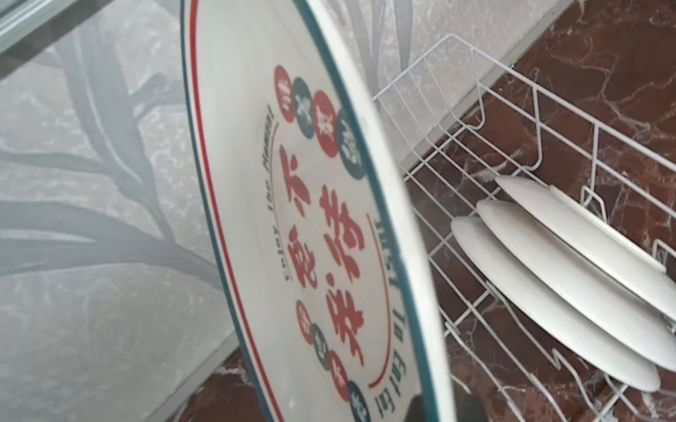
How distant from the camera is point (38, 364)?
560 mm

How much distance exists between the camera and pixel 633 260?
0.265 meters

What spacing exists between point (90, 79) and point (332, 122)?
1.321ft

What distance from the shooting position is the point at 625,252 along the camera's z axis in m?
0.268

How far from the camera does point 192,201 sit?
1.806 feet

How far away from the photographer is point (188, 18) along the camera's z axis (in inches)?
6.84

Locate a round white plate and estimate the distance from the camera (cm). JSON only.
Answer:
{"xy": [298, 216], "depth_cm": 15.7}

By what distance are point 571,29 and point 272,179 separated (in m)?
0.628

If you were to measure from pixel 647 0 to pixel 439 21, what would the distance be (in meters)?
0.323

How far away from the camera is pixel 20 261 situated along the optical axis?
500mm

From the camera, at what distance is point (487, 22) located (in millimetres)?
628

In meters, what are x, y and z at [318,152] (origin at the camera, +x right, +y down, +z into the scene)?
(-0.004, -0.016, 0.128)

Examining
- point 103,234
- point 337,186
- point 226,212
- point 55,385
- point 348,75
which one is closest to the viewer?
point 348,75

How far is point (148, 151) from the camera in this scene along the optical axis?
0.502m

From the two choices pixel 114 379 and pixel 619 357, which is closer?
pixel 619 357

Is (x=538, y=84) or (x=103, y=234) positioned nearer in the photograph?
(x=103, y=234)

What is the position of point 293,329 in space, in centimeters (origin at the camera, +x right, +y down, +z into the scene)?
(-1.4, 4.2, 18.8)

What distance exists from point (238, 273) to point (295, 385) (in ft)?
0.182
